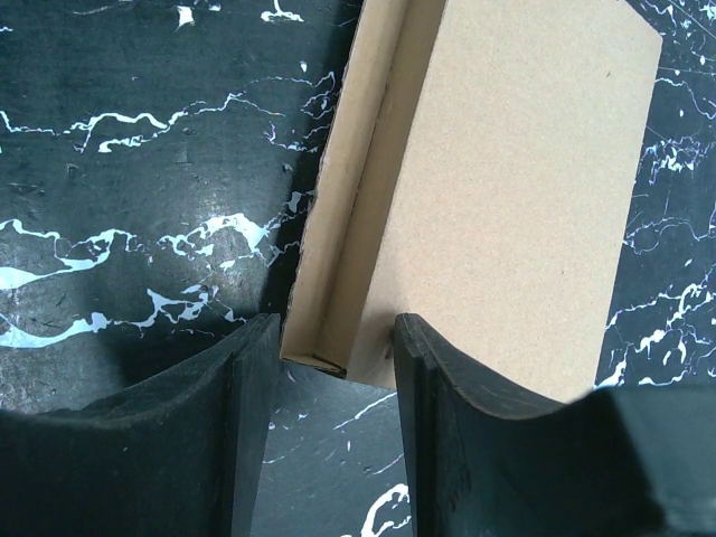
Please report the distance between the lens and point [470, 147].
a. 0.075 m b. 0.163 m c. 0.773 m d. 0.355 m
b
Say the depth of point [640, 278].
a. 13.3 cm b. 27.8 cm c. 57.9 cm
b
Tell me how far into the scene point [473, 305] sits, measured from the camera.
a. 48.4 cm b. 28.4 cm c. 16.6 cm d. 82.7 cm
c
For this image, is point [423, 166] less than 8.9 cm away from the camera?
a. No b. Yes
a
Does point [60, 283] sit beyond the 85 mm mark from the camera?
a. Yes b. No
a
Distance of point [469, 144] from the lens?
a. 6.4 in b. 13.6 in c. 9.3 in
a
